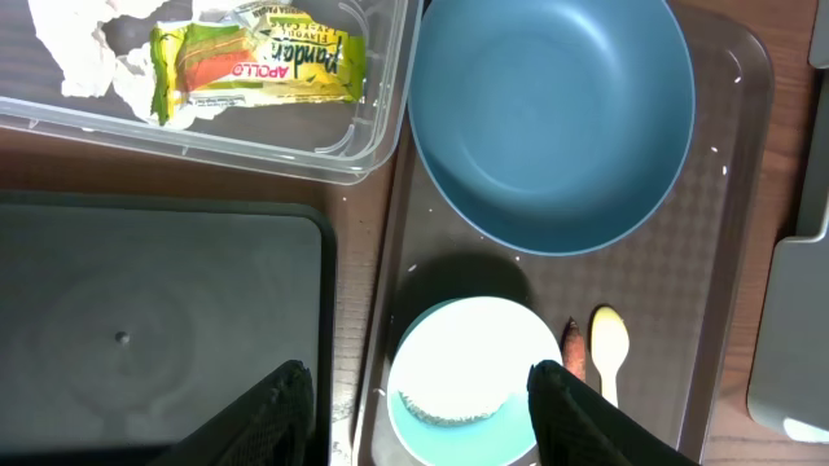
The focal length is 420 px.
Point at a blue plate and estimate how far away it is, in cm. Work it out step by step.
Position in the image: (551, 91)
Endpoints: (413, 127), (692, 127)
Apparent size = 692 - 413 = 279 px
Physical size ≈ 19.2 cm
Distance from the camera = focal length · physical size / apparent size = 420 · 19.2 / 279 = 28.9 cm
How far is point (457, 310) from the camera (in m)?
0.277
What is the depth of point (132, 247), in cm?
26.6
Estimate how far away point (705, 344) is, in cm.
35.9
